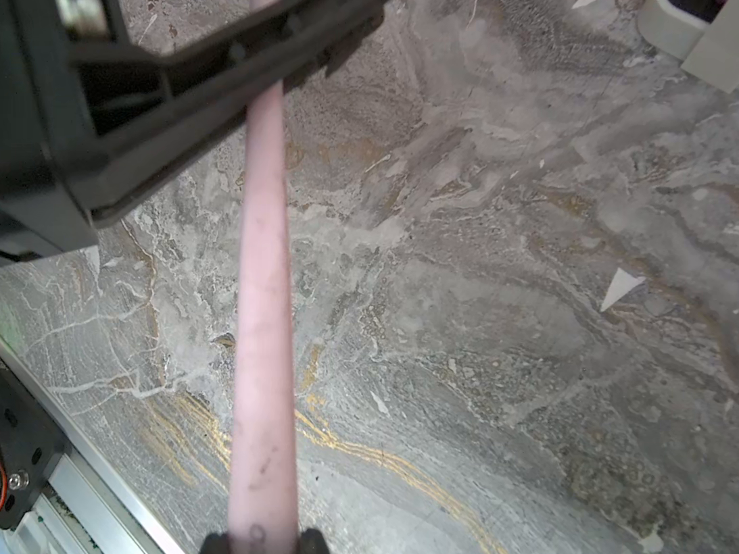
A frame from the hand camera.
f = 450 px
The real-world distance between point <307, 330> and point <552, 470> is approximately 124 millimeters.
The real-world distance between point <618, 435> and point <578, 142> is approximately 123 millimeters.
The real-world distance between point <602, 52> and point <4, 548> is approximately 436 millimeters.
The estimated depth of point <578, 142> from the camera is 241 millimeters.
